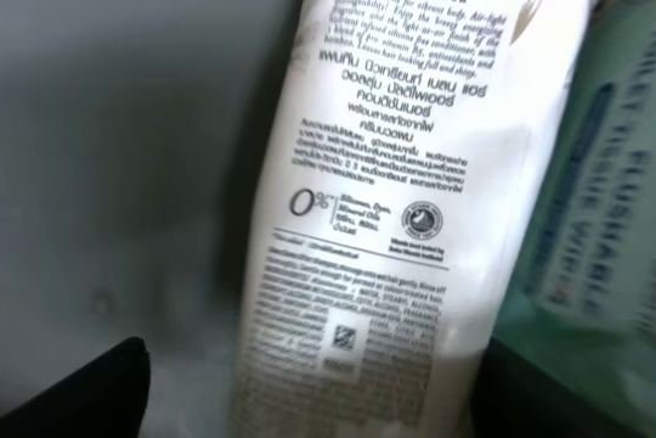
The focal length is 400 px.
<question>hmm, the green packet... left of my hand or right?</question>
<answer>Right</answer>
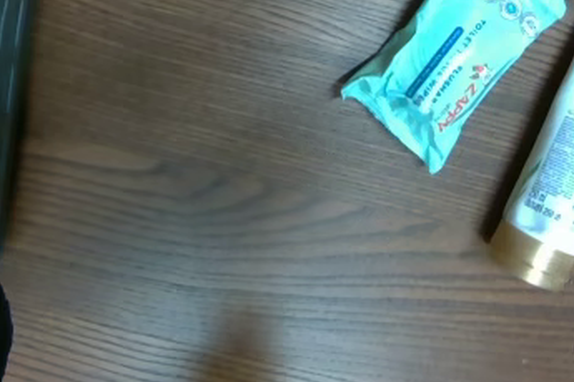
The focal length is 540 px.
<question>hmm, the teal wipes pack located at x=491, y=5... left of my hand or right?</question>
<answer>Right</answer>
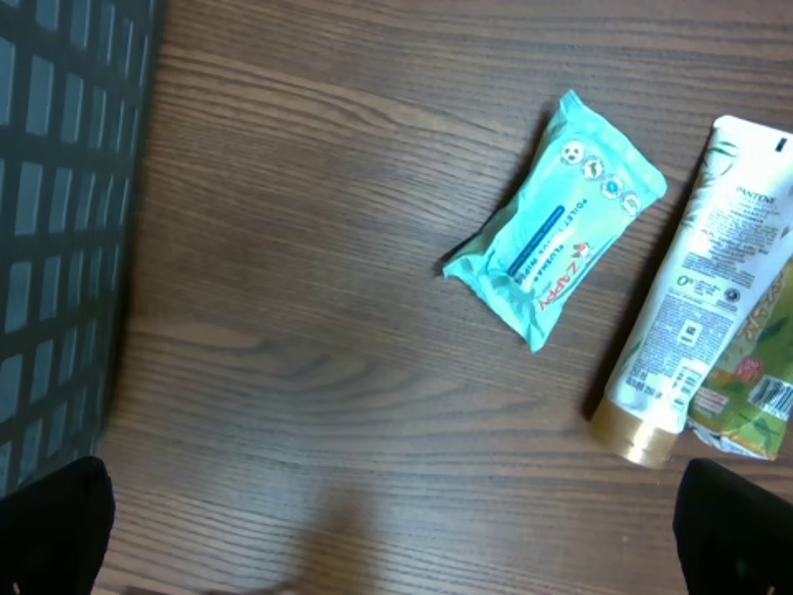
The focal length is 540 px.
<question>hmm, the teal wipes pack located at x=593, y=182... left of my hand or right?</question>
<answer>Right</answer>
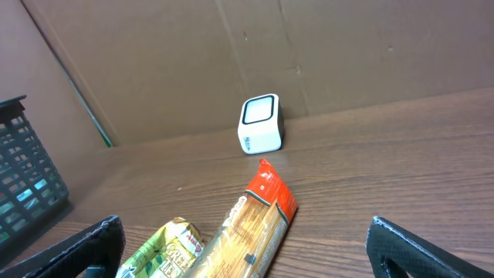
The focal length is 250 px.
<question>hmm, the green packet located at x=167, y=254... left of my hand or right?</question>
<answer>Left</answer>
